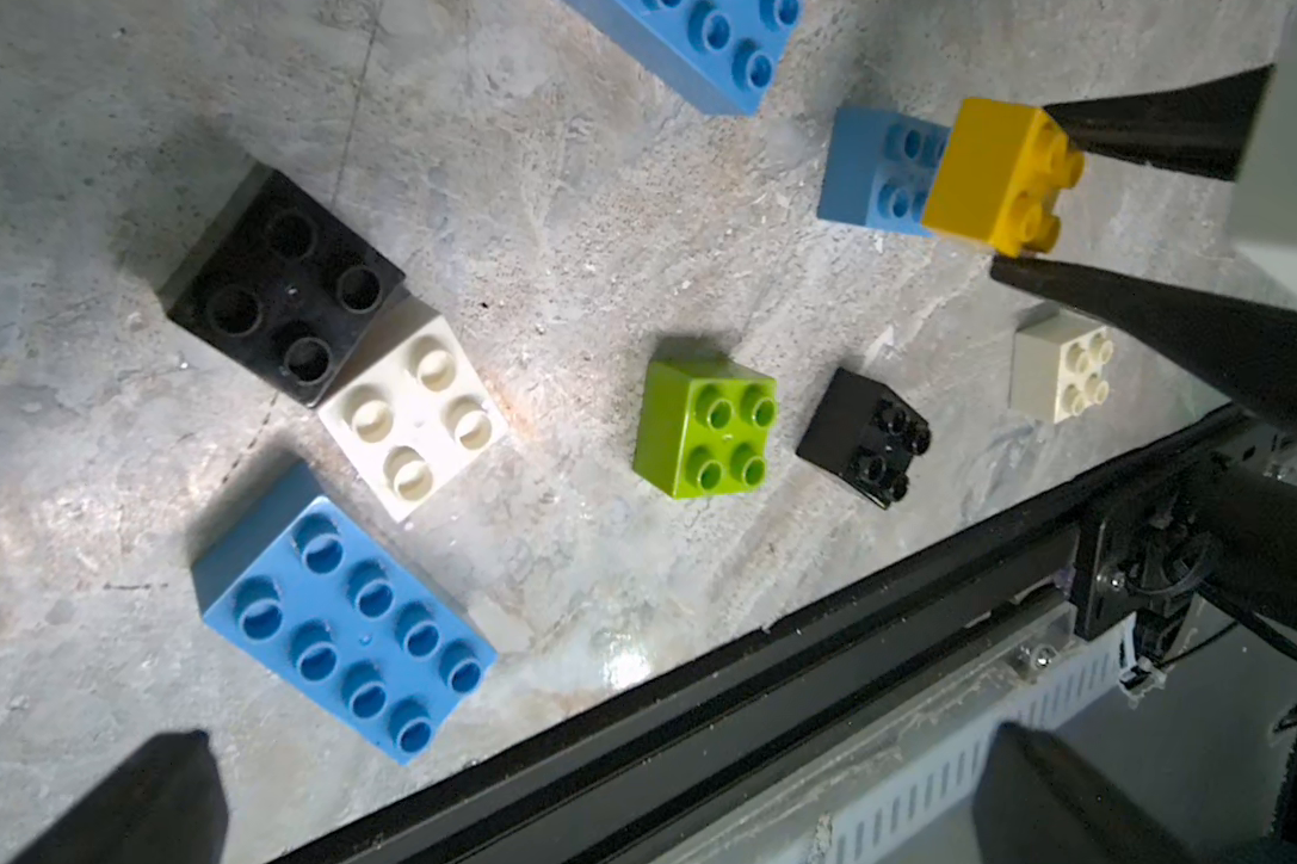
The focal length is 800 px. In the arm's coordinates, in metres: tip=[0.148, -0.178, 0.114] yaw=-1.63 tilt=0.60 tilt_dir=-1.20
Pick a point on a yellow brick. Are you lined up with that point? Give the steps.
Yellow brick: at (1011, 158)
Where the gripper would land if lowered vertically: (374, 485)
Gap right in the image ~ 0.160 m
Gap up in the image ~ 0.061 m
Image right, in the arm's axes = (cos(yaw), sin(yaw)) = (cos(-1.63), sin(-1.63)) = (-0.059, -0.998)
Image up, in the arm's axes = (-sin(yaw), cos(yaw)) = (0.998, -0.059)
Move = gap right * image right + gap up * image up = 0.160 * (-0.059, -0.998) + 0.061 * (0.998, -0.059) = (0.051, -0.163) m
New position = tip + move = (0.148, -0.178) + (0.051, -0.163) = (0.199, -0.341) m
Length of the move = sqrt(0.051**2 + (-0.163)**2) = 0.171 m
Lined up (within 0.02 m)? 0.171 >= 0.02, so no
